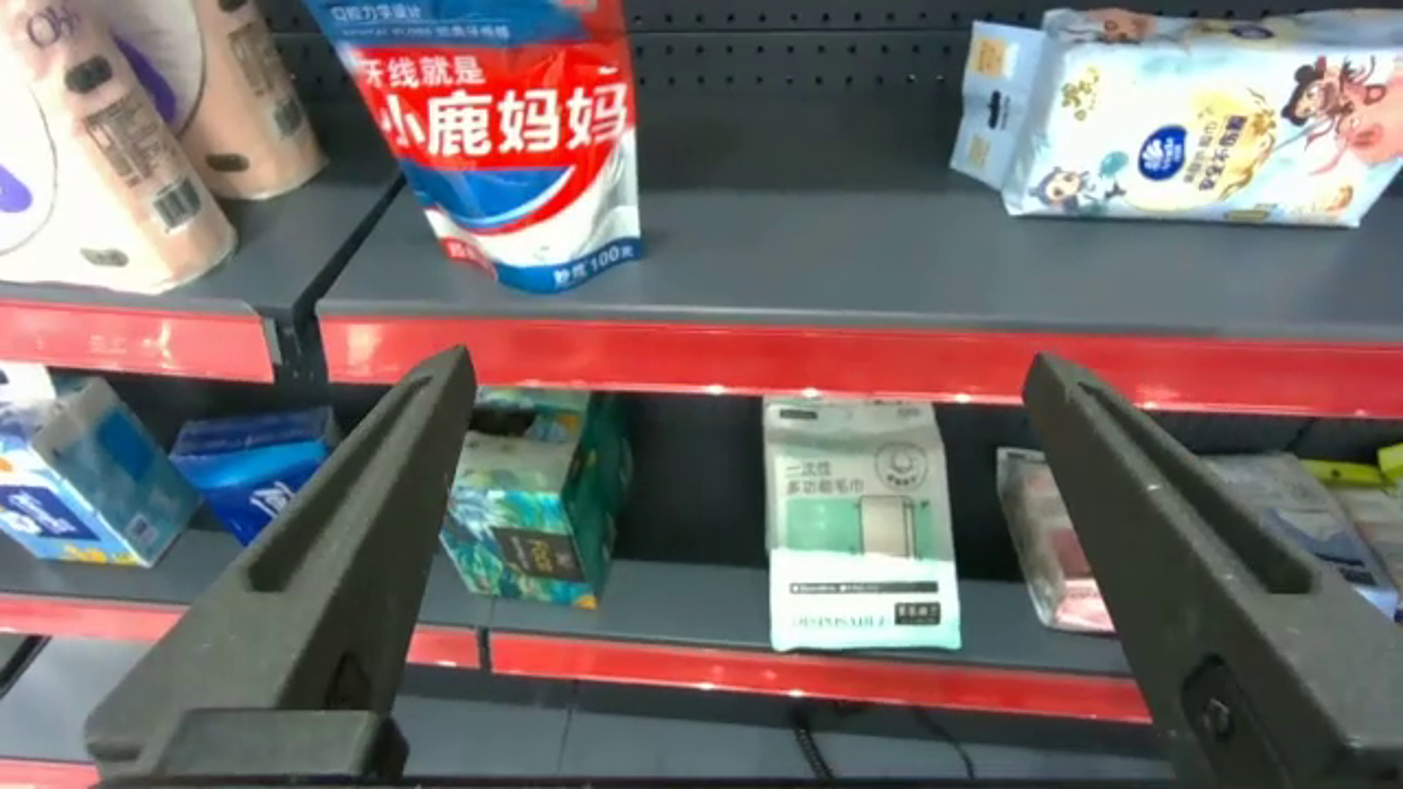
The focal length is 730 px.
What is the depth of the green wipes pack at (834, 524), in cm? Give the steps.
Real size ≈ 17.3 cm
Endpoints: (767, 527), (949, 520)
Size in pixels = √((949 - 767)² + (527 - 520)²) = 182 px
Depth = focal length · real size / size in pixels = 730 · 17.3 / 182 = 69.4 cm
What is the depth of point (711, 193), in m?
0.512
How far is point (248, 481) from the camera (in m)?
0.808
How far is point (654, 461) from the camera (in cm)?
85.9
